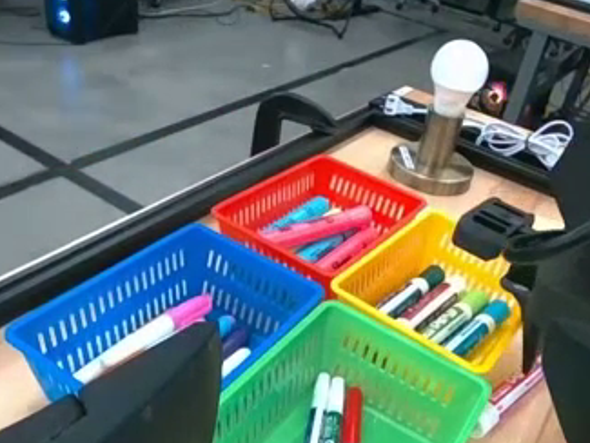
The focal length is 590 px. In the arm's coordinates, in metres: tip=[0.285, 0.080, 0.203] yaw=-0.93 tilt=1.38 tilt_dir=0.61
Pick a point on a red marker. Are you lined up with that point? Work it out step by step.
Red marker: pixel (354, 403)
Where the gripper would land if lowered straight down: below the picture
Offset right in the picture ≈ 0.028 m
Offset up in the picture ≈ 0.180 m
Picture right, in the arm's axes = (cos(yaw), sin(yaw)) = (cos(-0.93), sin(-0.93)) = (0.598, -0.802)
Picture up, in the arm's axes = (-sin(yaw), cos(yaw)) = (0.802, 0.598)
Move = offset right * picture right + offset up * picture up = 0.028 * (0.598, -0.802) + 0.180 * (0.802, 0.598) = (0.161, 0.085) m
Target = tip + move = (0.285, 0.080) + (0.161, 0.085) = (0.446, 0.165) m
Distance to move = sqrt(0.161^2 + 0.085^2) = 0.182 m
Lined up (within 0.02 m)? 0.182 >= 0.02, so no
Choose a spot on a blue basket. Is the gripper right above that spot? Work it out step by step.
Blue basket: pixel (196, 262)
Where the gripper would land if lowered straight down: below the picture
Offset right in the picture ≈ -0.089 m
Offset up in the picture ≈ 0.271 m
Picture right, in the arm's axes = (cos(yaw), sin(yaw)) = (cos(-0.93), sin(-0.93)) = (0.598, -0.802)
Picture up, in the arm's axes = (-sin(yaw), cos(yaw)) = (0.802, 0.598)
Move = offset right * picture right + offset up * picture up = -0.089 * (0.598, -0.802) + 0.271 * (0.802, 0.598) = (0.164, 0.233) m
Target = tip + move = (0.285, 0.080) + (0.164, 0.233) = (0.449, 0.313) m
Distance to move = sqrt(0.164^2 + 0.233^2) = 0.285 m
Lined up (within 0.02 m)? 0.285 >= 0.02, so no
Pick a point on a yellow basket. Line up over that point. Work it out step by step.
Yellow basket: pixel (418, 247)
Where the gripper would land if lowered straight down: below the picture
Offset right in the picture ≈ 0.082 m
Offset up in the picture ≈ 0.338 m
Picture right, in the arm's axes = (cos(yaw), sin(yaw)) = (cos(-0.93), sin(-0.93)) = (0.598, -0.802)
Picture up, in the arm's axes = (-sin(yaw), cos(yaw)) = (0.802, 0.598)
Move = offset right * picture right + offset up * picture up = 0.082 * (0.598, -0.802) + 0.338 * (0.802, 0.598) = (0.320, 0.136) m
Target = tip + move = (0.285, 0.080) + (0.320, 0.136) = (0.605, 0.216) m
Distance to move = sqrt(0.320^2 + 0.136^2) = 0.348 m
Already lined up (within 0.02 m)? 0.348 >= 0.02, so no
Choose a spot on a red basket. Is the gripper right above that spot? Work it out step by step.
Red basket: pixel (325, 178)
Where the gripper would land if lowered straight down: below the picture
Offset right in the picture ≈ 0.001 m
Offset up in the picture ≈ 0.418 m
Picture right, in the arm's axes = (cos(yaw), sin(yaw)) = (cos(-0.93), sin(-0.93)) = (0.598, -0.802)
Picture up, in the arm's axes = (-sin(yaw), cos(yaw)) = (0.802, 0.598)
Move = offset right * picture right + offset up * picture up = 0.001 * (0.598, -0.802) + 0.418 * (0.802, 0.598) = (0.336, 0.249) m
Target = tip + move = (0.285, 0.080) + (0.336, 0.249) = (0.621, 0.329) m
Distance to move = sqrt(0.336^2 + 0.249^2) = 0.418 m
Lined up (within 0.02 m)? 0.418 >= 0.02, so no
